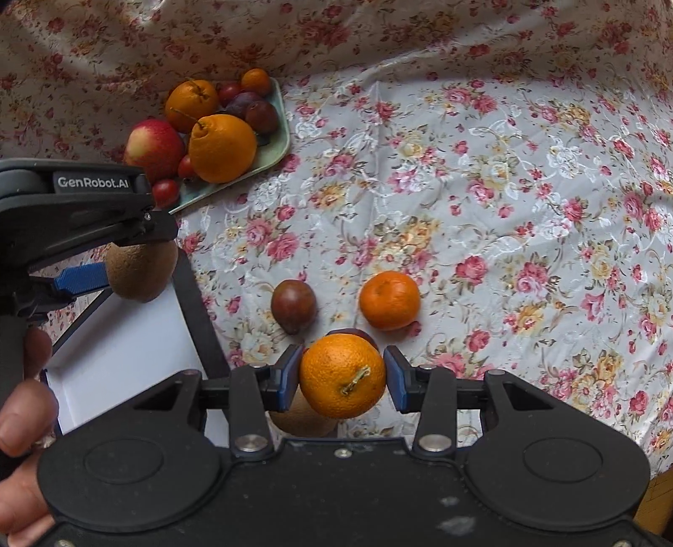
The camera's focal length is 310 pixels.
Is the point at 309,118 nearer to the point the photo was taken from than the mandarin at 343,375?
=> No.
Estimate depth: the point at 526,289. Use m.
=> Approximately 0.214 m.
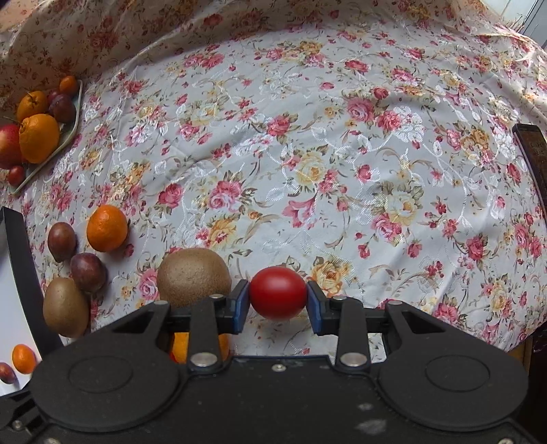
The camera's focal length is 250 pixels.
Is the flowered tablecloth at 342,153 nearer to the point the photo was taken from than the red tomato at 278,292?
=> No.
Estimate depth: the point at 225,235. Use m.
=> Approximately 0.199 m.
